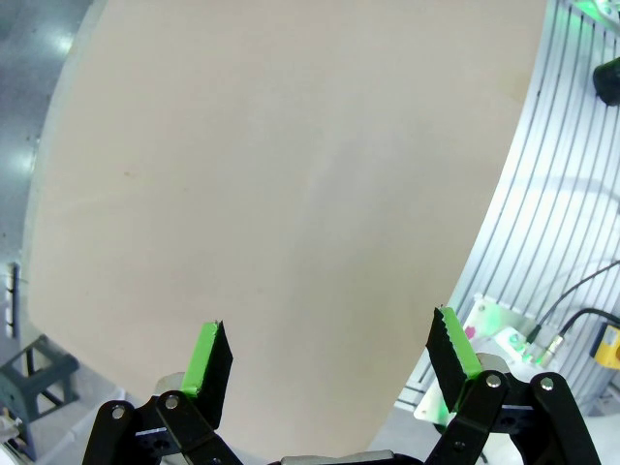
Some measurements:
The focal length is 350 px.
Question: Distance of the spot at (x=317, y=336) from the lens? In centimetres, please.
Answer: Roughly 41.3 cm.

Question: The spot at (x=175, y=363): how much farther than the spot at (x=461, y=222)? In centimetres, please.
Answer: Roughly 6.8 cm.

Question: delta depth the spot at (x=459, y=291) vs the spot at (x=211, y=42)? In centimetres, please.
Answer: Roughly 13.5 cm.

